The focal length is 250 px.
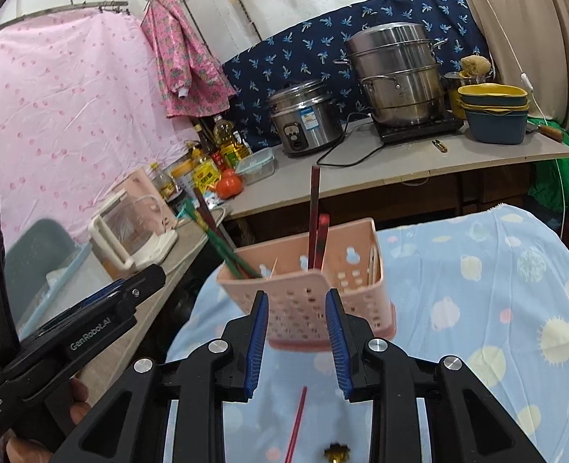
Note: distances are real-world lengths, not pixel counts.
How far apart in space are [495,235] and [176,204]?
98.9 cm

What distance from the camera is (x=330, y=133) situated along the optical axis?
2.820 feet

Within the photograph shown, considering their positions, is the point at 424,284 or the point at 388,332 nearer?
the point at 388,332

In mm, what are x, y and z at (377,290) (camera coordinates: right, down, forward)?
(92, 58, 233)

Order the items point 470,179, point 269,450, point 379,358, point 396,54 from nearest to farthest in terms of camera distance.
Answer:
point 379,358 < point 269,450 < point 396,54 < point 470,179

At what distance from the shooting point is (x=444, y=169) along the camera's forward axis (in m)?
0.49

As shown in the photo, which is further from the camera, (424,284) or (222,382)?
(424,284)

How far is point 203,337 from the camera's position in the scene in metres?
0.42

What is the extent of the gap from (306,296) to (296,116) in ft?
2.39

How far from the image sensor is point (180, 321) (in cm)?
66.2

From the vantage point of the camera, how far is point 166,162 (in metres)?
1.04

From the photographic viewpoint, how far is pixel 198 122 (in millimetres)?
1093

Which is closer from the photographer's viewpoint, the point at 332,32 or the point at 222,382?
the point at 222,382

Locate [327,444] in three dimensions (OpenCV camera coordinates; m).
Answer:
(0.044, 0.232, 0.199)

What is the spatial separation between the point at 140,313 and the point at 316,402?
41.7cm

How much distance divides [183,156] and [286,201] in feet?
2.32

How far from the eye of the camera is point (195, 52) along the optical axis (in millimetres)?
869

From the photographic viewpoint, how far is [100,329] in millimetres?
89

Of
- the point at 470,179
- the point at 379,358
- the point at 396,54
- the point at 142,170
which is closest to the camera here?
the point at 379,358

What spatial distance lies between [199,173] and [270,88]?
52.3 cm

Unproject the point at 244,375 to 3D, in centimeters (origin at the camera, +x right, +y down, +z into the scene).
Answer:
(-1.2, 4.3, 6.6)

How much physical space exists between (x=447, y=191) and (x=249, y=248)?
0.63m

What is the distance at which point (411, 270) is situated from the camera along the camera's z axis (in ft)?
1.10
